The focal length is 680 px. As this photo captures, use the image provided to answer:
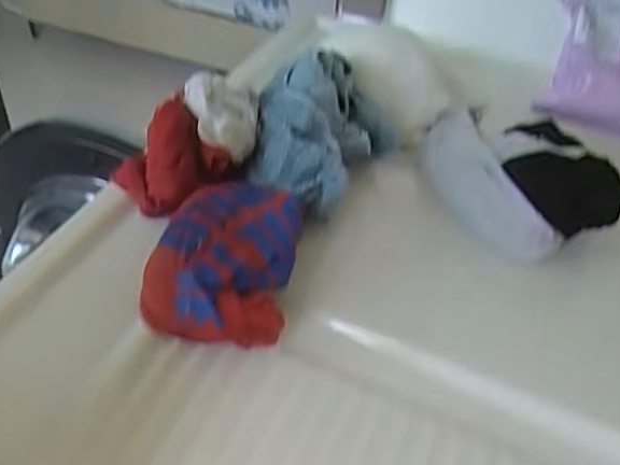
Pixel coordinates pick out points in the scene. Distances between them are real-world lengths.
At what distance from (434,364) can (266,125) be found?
0.242m

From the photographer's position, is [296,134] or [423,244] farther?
[423,244]

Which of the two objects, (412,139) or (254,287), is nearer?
(254,287)

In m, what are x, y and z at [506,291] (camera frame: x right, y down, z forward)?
(0.170, 0.051, 0.594)

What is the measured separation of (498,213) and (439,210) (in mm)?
54

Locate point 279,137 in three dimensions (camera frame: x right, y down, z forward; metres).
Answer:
(-0.026, -0.079, 0.564)

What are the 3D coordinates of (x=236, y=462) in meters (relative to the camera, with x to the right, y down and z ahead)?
(-0.045, 0.140, 0.410)

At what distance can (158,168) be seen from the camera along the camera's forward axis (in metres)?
0.517

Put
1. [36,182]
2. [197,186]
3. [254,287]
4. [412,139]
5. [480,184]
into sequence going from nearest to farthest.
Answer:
1. [254,287]
2. [197,186]
3. [480,184]
4. [412,139]
5. [36,182]

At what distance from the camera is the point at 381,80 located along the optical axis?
25.33 inches

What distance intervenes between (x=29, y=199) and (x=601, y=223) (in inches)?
36.80

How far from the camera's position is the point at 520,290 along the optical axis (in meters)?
0.593

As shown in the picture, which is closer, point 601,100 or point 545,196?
point 545,196

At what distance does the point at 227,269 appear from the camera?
431 millimetres

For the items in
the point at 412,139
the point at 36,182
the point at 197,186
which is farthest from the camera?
the point at 36,182

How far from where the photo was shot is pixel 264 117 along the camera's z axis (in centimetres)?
57.1

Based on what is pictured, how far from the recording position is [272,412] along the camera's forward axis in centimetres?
43.1

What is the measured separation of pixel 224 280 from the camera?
0.426m

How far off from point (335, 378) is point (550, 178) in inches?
9.76

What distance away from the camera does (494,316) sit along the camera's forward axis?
1.985 feet

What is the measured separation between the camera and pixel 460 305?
0.606 meters

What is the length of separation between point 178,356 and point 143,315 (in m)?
0.036

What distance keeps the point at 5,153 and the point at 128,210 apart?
2.689 feet
